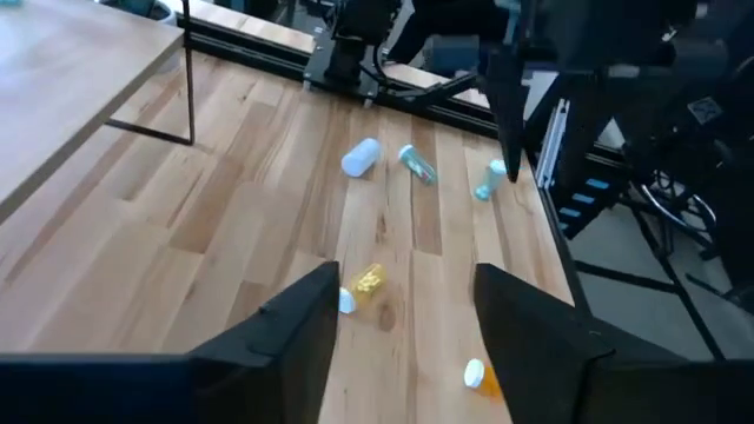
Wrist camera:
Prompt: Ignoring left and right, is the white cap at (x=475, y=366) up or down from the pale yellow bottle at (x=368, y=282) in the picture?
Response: Down.

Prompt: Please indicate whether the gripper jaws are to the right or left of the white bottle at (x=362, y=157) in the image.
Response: Right.

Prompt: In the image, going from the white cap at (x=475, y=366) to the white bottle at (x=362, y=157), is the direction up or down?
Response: Up.

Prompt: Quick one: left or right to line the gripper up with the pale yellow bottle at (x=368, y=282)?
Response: Left.

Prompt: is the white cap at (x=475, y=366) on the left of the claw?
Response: Nope.

